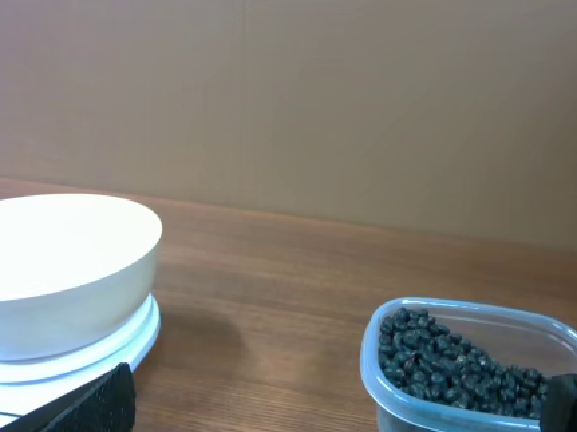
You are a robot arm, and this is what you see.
- fingertip distance (the white bowl at [39, 261]): 37.8 centimetres.
